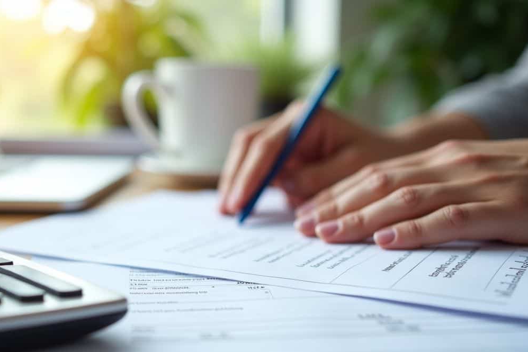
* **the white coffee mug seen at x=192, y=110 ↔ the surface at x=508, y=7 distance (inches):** 21.6
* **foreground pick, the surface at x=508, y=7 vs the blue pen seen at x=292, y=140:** blue pen seen at x=292, y=140
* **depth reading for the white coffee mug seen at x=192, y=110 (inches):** 29.5
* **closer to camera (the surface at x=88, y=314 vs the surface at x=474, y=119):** surface at x=88, y=314
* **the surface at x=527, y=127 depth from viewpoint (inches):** 28.0
